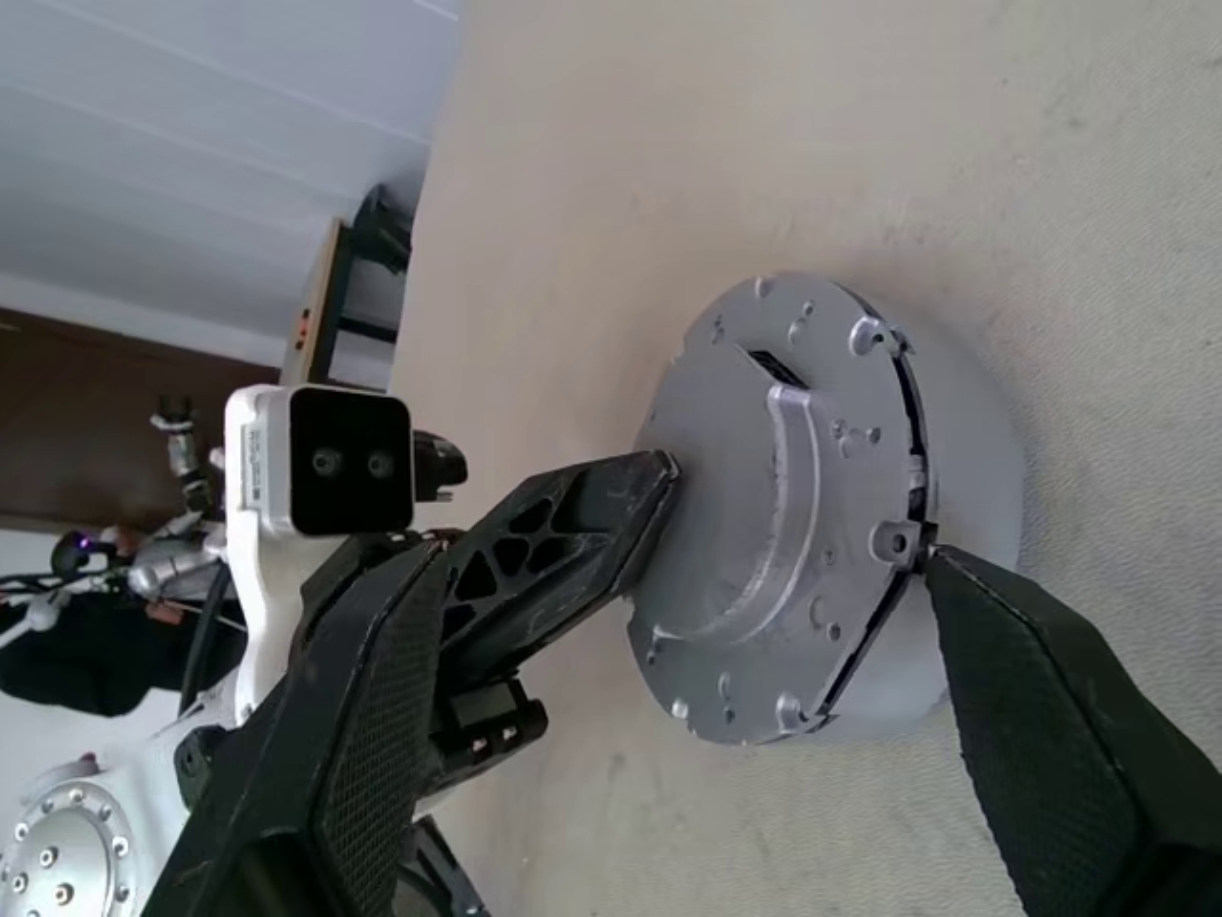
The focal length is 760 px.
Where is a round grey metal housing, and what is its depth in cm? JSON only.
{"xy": [833, 430], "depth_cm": 12.7}
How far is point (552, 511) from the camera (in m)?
0.156
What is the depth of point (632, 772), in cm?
21.5
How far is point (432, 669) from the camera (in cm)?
8.7
